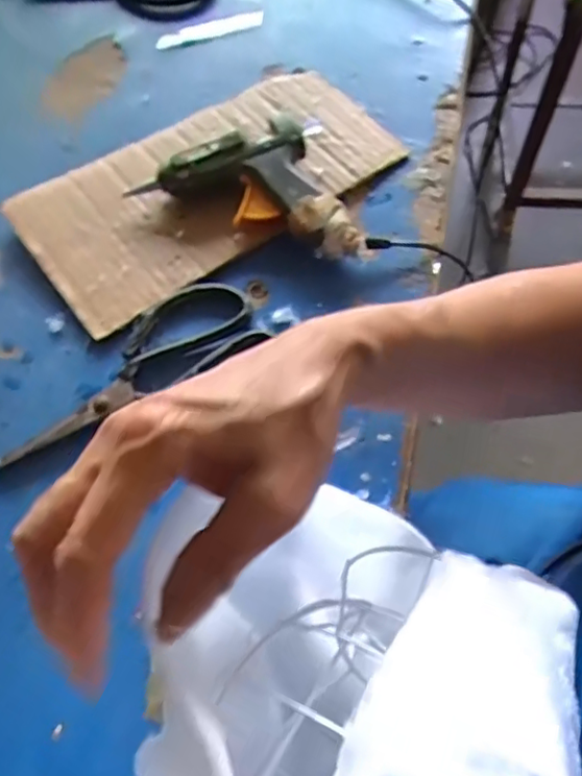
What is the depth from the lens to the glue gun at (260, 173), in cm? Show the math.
Edges: (141, 183), (363, 250)
Real size parallel to the image plane ≈ 17.0 cm
Size in the image = √((363 - 141)² + (250 - 183)²) = 232 px
Focal length ≈ 620 px
Depth = focal length · real size / size in the image = 620 · 17.0 / 232 = 45.4 cm
